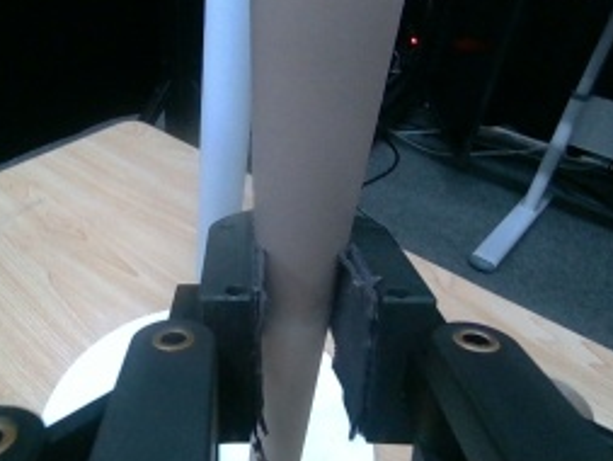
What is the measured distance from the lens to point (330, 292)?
94mm

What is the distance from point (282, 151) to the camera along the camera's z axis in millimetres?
76

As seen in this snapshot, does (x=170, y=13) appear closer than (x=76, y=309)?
No

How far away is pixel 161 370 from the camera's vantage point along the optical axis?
6.3 cm

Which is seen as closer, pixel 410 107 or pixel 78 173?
pixel 78 173

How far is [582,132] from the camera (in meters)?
1.534

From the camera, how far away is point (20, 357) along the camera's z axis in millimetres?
359

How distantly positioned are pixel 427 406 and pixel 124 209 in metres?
0.486

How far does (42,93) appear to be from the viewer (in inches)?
58.07

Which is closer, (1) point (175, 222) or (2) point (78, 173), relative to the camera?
(1) point (175, 222)

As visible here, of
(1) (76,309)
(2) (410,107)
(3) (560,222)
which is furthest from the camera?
(2) (410,107)

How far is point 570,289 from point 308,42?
154.3 centimetres

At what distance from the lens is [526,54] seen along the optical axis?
1.951 m

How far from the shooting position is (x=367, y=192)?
1.728m

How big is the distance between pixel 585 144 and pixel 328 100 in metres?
1.670

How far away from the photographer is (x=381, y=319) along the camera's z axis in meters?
0.076

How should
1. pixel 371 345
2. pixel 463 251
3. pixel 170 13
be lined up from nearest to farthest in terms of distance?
1. pixel 371 345
2. pixel 170 13
3. pixel 463 251

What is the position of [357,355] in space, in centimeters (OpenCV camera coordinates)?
(0.8, 1.9, 8.3)

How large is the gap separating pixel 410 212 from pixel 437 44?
0.765 m

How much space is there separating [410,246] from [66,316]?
4.025ft

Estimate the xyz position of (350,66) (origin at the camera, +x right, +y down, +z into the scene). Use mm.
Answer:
(5, -21, 68)

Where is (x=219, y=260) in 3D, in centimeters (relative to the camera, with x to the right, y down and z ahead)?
(-1.4, 0.5, 8.3)

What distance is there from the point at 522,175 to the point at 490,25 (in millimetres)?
520
